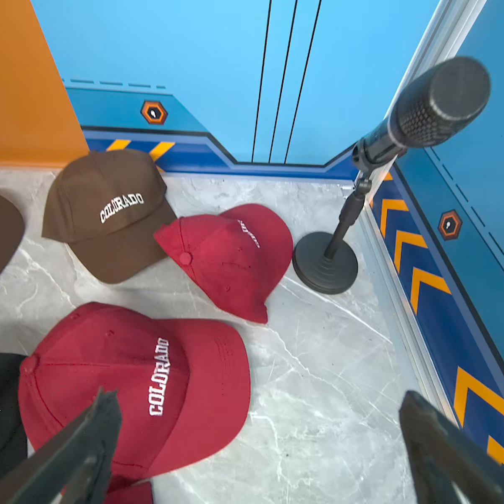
To center the gripper on the black microphone stand @ [325, 261], go left or right? Tell me briefly. I'm going with right.
Give the along-axis distance from the fingertip plane to the black microphone stand @ [325, 261]. Round it. Tell me briefly. About 36 centimetres, forward only.
